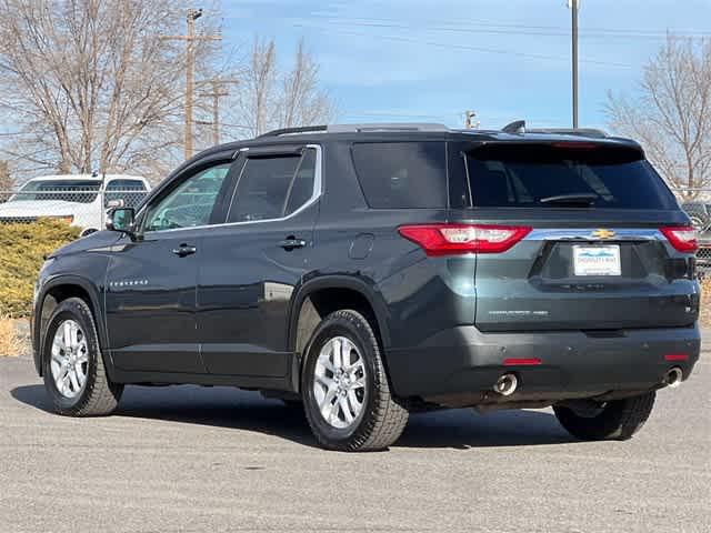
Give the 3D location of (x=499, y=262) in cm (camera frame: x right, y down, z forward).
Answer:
(77, -2, 849)

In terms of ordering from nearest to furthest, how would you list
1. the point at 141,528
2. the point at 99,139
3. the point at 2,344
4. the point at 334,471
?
1. the point at 141,528
2. the point at 334,471
3. the point at 2,344
4. the point at 99,139

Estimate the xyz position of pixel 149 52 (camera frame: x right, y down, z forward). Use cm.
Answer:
(-514, -533, 3978)

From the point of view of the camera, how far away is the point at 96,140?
133ft

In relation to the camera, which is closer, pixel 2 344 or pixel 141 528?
pixel 141 528

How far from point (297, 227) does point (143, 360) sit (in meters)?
1.74

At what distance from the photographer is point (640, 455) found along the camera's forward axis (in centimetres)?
912

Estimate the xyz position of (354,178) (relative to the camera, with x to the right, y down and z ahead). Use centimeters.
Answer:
(0, -51, 927)

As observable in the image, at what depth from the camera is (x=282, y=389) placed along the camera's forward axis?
959 cm

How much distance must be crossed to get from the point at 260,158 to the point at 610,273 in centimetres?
242

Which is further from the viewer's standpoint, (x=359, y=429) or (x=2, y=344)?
(x=2, y=344)

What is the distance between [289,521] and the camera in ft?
22.6

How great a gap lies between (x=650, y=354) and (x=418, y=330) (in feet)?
4.44

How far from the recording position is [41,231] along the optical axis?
2281 centimetres

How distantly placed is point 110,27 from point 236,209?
30080mm

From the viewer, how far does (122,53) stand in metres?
39.5

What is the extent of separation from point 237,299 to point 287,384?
0.64 m

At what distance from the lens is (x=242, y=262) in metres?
9.72

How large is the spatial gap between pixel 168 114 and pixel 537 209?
107 feet

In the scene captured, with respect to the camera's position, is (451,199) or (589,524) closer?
(589,524)

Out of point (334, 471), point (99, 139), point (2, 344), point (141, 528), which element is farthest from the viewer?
point (99, 139)

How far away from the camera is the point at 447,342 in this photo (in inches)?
334

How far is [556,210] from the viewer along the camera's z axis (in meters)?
8.74
